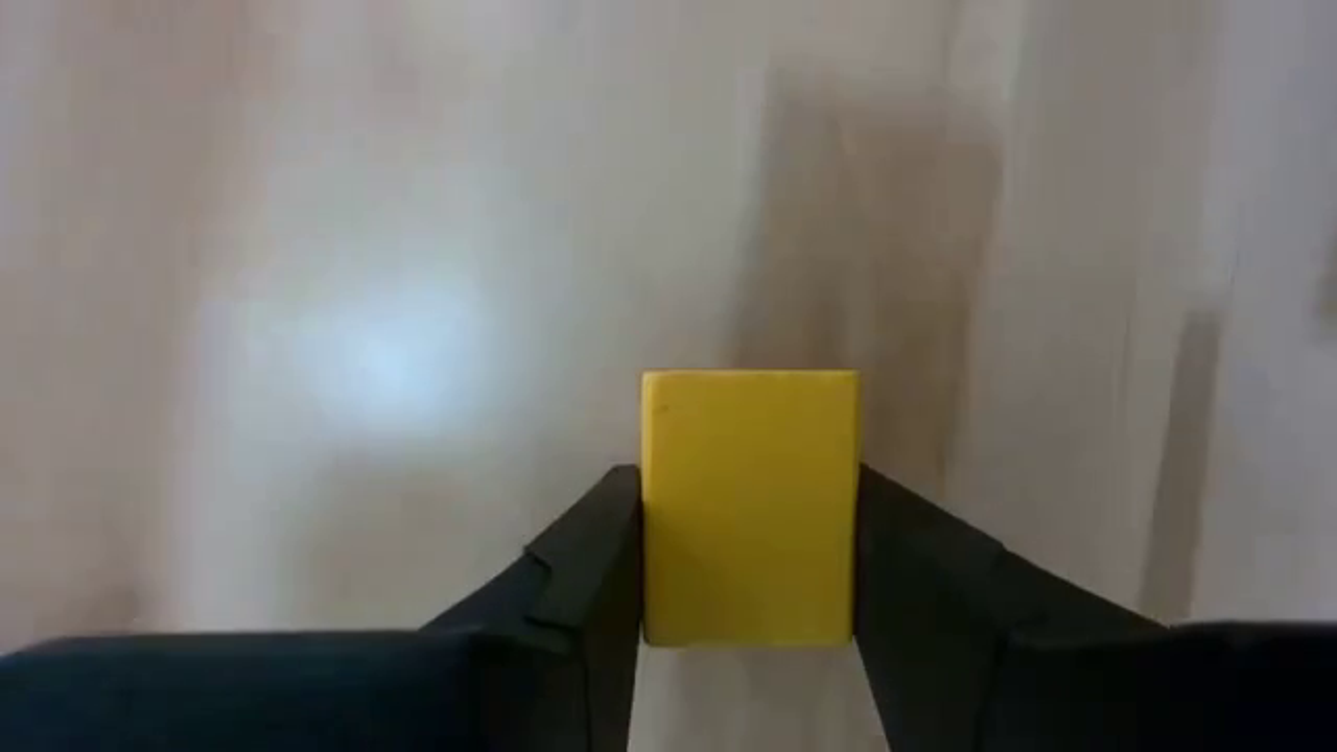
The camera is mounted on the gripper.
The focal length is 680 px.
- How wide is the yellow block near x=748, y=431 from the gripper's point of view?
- Something like 1.1 inches.
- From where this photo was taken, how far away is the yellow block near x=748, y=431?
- Estimated at 3.6 inches.
